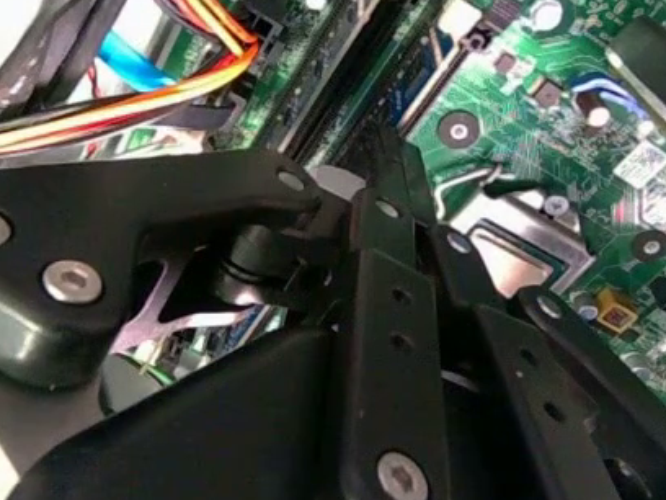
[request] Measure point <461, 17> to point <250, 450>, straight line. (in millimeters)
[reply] 110 millimeters
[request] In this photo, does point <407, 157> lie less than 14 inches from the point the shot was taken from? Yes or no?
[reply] Yes
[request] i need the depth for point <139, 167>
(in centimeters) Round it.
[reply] 10 centimeters
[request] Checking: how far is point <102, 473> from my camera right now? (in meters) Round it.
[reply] 0.06 meters
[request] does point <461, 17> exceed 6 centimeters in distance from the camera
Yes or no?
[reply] Yes
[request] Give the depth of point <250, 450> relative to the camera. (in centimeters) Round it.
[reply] 7 centimeters
